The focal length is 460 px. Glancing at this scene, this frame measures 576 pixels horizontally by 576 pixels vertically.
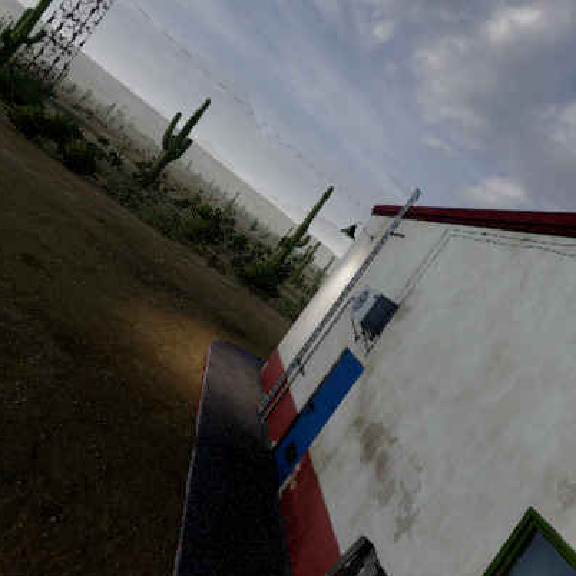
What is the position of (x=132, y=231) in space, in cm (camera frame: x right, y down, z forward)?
(-563, -215, 1783)

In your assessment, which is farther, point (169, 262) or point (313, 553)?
point (169, 262)

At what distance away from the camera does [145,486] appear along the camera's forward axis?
17.6ft

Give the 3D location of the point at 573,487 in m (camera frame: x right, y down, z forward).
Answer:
(1.96, 1.37, 2.98)

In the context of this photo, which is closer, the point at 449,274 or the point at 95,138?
the point at 449,274

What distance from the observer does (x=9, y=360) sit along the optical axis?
5963mm

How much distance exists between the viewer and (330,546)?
5053 mm

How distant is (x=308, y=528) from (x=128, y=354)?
13.6ft

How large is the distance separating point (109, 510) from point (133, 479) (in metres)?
0.60

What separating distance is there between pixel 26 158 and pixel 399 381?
58.2ft

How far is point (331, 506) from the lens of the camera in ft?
17.9

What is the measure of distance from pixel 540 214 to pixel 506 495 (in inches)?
122

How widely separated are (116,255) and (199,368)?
16.4 ft

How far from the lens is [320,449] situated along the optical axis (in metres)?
6.52

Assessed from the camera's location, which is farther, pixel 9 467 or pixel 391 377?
pixel 391 377

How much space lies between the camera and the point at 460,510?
3.75 m

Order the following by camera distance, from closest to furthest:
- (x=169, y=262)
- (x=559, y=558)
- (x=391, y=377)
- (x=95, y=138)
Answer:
(x=559, y=558) < (x=391, y=377) < (x=169, y=262) < (x=95, y=138)

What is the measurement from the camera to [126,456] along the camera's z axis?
5623 mm

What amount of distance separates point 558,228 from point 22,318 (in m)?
7.05

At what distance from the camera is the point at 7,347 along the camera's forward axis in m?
6.16

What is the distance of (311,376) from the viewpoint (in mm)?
8401

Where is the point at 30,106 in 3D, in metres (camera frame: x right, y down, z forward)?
(-12.02, -8.68, 23.16)

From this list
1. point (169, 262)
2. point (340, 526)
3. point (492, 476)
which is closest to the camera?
point (492, 476)
